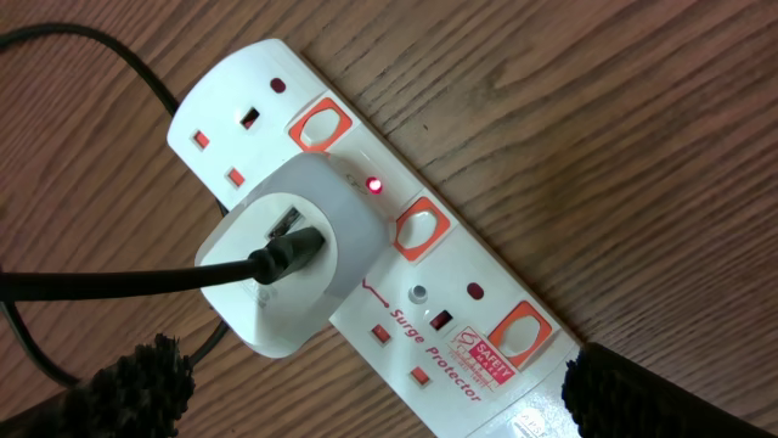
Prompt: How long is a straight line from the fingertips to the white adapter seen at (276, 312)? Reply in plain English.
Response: It's 45 millimeters.

